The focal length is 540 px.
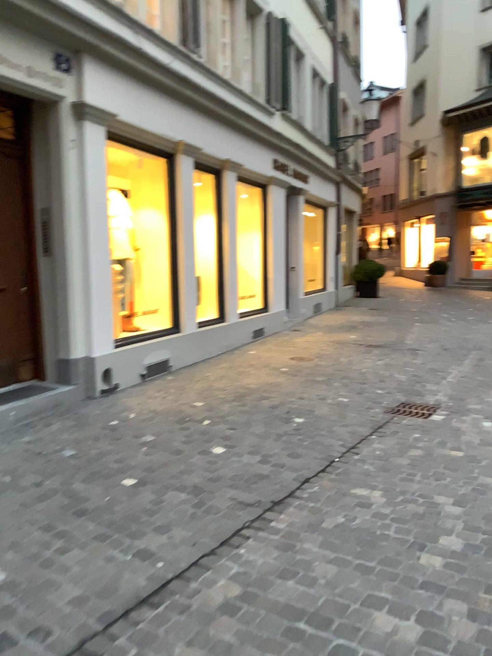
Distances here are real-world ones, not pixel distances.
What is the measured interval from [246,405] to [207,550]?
8.04ft

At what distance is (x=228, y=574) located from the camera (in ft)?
7.79

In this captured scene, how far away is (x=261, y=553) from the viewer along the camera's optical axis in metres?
2.53

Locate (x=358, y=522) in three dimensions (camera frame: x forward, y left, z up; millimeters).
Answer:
(2787, -587, -1042)

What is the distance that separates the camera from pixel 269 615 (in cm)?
208

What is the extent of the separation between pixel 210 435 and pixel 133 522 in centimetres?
139

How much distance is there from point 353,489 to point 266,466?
0.64m

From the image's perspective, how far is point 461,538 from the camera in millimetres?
2572

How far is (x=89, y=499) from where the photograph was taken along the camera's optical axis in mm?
3076

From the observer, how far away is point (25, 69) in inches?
170

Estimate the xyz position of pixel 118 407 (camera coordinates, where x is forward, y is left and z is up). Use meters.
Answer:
(4.87, 1.14, -0.78)

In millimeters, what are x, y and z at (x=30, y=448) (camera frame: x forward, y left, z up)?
(3861, 1531, -912)

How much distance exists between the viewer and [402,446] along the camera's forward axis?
3.91 metres

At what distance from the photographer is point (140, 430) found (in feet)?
14.0

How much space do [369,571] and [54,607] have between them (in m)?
1.32

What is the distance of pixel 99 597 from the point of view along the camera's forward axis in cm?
222
